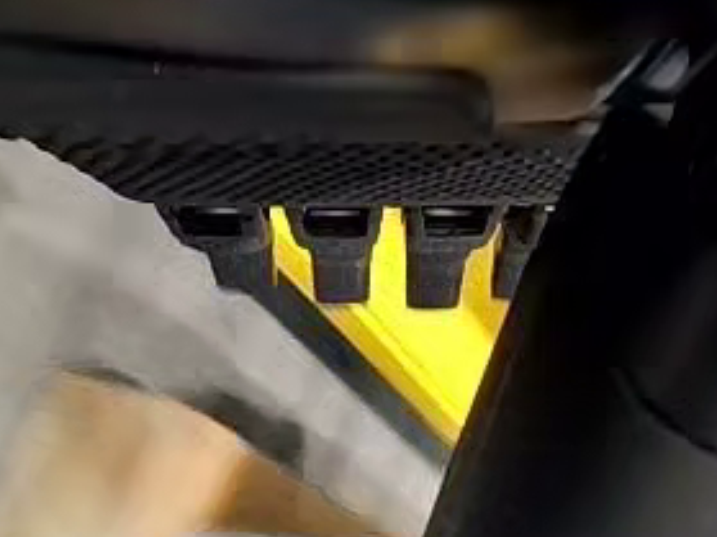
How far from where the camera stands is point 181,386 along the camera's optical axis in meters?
0.796

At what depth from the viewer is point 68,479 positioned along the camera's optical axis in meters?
0.586

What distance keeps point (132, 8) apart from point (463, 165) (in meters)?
0.050

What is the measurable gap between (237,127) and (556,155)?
1.57 inches

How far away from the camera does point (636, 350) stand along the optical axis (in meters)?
0.069

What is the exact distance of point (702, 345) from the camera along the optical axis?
2.54 inches

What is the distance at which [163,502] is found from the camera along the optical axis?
58.5 centimetres

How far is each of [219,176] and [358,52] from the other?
1.84 inches

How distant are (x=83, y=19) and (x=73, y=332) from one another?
699 millimetres

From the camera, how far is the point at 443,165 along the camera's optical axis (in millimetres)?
99

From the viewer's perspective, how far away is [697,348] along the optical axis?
0.065m

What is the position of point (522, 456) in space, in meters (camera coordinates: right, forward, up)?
(0.018, 0.081, -0.020)

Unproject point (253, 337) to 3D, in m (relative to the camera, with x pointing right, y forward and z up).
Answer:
(-0.117, 0.861, -0.078)

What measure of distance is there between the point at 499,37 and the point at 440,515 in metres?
0.063

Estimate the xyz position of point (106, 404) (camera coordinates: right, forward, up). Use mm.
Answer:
(-195, 603, -107)

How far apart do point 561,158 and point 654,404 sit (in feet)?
0.117

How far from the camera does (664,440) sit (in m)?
0.069

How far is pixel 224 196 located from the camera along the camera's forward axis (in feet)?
0.365
